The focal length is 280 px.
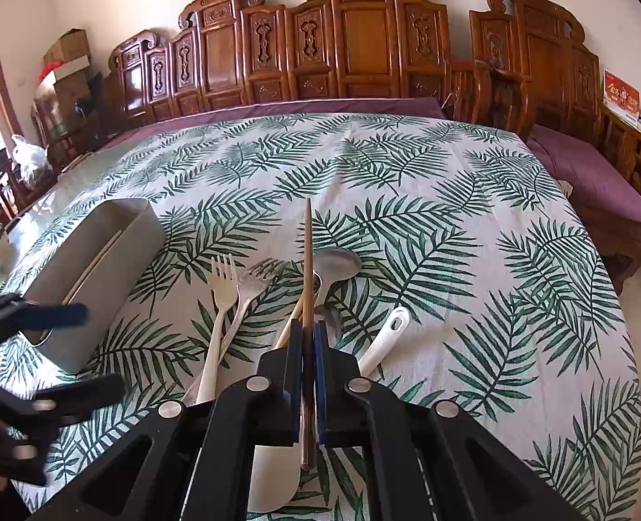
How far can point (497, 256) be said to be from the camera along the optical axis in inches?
9.07

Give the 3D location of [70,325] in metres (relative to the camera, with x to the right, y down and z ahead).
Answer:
(-0.180, 0.047, 0.139)

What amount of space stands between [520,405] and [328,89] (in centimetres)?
123.1

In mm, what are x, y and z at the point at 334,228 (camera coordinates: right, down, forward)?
(14, -32, 277)

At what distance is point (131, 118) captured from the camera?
134.6cm

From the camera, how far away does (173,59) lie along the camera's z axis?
42.82 inches

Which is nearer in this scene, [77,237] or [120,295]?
[120,295]

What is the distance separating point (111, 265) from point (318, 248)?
203mm

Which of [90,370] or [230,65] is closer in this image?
[90,370]

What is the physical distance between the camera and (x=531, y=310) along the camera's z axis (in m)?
0.186

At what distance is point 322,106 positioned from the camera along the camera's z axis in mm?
949

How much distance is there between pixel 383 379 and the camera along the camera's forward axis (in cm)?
16.9

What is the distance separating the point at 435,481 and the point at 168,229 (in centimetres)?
35.1

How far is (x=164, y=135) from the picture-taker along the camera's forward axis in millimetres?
632

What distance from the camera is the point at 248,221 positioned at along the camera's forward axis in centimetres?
29.8

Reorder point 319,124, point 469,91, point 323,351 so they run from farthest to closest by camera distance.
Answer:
point 469,91 > point 319,124 > point 323,351

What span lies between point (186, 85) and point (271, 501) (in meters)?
1.650

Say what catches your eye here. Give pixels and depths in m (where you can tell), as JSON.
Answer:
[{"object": "leaf-print tablecloth", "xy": [446, 235], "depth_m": 0.257}, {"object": "brown chopstick", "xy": [308, 249]}, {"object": "metal fork", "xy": [259, 281], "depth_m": 0.239}, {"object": "metal spoon", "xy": [337, 263], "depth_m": 0.239}]
